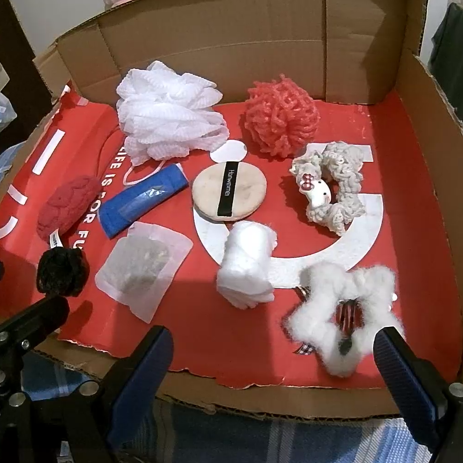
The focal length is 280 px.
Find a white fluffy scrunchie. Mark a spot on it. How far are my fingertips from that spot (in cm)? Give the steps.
Where the fingertips would meet: pixel (274, 331), depth ≈ 12.9 cm
White fluffy scrunchie: pixel (331, 284), depth ≈ 15.0 cm
Ahead = object depth − fingertip depth = 15.0 − 12.9 = 2.1 cm
Right of the fingertips ≈ 3.1 cm
Down from the fingertips ≈ -2.0 cm
Distance = √(ahead² + right² + down²) = √(2.1² + 3.1² + (-2.0)²) = 4.2 cm
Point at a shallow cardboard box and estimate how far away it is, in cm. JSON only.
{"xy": [344, 35], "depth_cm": 18.3}
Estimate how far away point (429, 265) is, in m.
0.149
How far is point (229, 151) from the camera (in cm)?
22.8
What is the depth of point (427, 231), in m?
0.156
